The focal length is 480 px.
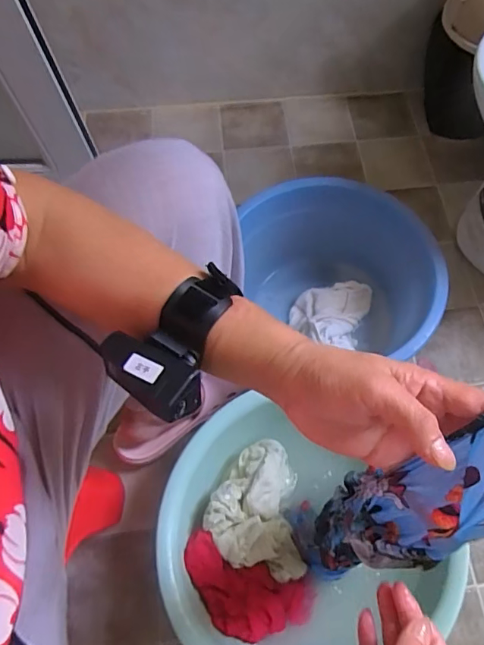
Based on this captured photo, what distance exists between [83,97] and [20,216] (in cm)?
101.0

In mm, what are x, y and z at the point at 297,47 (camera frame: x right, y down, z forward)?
(134, -617, 1065)

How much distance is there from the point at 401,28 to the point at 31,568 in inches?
46.23

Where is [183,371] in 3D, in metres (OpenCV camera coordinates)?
(-0.032, 0.030, 0.304)

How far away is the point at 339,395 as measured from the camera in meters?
0.27

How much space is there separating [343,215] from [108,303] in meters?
0.62

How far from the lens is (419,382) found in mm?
271

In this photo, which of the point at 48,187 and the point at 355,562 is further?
the point at 355,562

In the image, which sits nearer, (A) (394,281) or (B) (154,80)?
(A) (394,281)

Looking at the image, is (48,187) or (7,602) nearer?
(7,602)

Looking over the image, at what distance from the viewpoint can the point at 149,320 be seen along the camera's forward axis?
0.33 meters

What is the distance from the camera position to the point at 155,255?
0.34 meters

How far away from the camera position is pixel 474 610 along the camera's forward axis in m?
0.64

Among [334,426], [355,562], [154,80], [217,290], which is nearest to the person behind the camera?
[334,426]

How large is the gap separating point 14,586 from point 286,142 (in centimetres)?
100.5

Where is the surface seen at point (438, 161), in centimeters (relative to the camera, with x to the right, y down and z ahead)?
(44.9, -36.2, 101.5)

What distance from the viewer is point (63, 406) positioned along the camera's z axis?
42.8 centimetres

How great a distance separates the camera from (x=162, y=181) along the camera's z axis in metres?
0.39

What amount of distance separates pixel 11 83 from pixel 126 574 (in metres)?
0.75

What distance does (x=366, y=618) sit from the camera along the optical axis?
1.214 feet

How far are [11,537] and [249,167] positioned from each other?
0.92m

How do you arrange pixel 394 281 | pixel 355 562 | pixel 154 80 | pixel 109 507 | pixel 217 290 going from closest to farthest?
pixel 217 290
pixel 355 562
pixel 109 507
pixel 394 281
pixel 154 80

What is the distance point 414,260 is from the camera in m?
0.88
